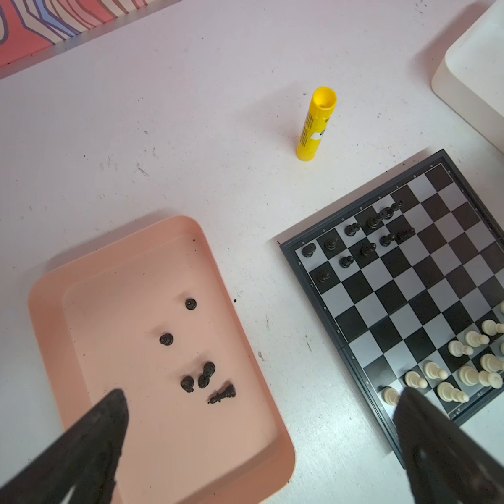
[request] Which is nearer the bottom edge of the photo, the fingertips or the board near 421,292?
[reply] The fingertips
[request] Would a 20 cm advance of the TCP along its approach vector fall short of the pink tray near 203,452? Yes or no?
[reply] No
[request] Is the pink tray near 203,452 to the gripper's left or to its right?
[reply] Left
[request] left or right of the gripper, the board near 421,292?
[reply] Right
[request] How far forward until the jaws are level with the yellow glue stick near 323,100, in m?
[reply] Around 0.265 m
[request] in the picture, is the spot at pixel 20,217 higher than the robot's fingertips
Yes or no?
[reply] Yes
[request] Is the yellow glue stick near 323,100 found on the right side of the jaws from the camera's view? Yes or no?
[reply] Yes
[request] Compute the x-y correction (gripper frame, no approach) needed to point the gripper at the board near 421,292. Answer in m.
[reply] 0.188 m right, then 0.100 m down
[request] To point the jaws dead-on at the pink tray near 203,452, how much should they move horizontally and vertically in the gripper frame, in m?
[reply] 0.057 m left, then 0.223 m down
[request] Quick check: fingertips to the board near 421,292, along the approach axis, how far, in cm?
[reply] Around 20.3 cm
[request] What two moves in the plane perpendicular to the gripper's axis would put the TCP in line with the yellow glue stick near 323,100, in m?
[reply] 0.070 m right, then 0.084 m up
